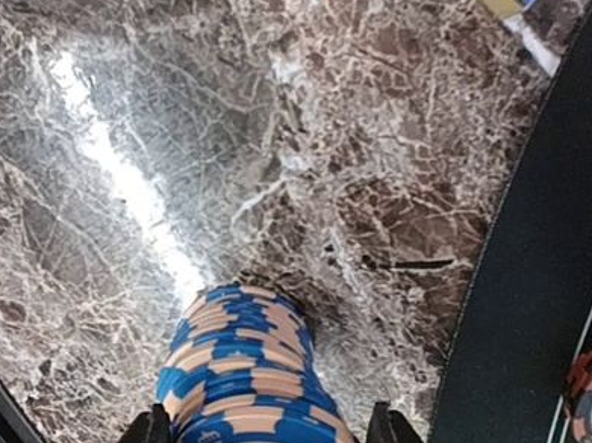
**If you measured from the camera, would pixel (x=217, y=369) or pixel (x=580, y=139) be closer?**
Pixel (x=217, y=369)

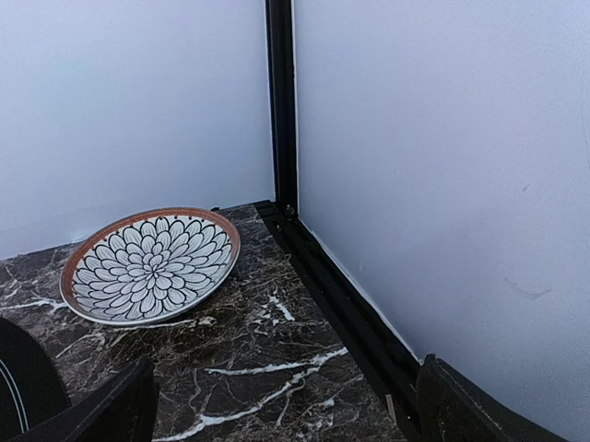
**If you measured from the camera, would pixel (x=233, y=279) or pixel (x=175, y=132) be closer?**
Pixel (x=233, y=279)

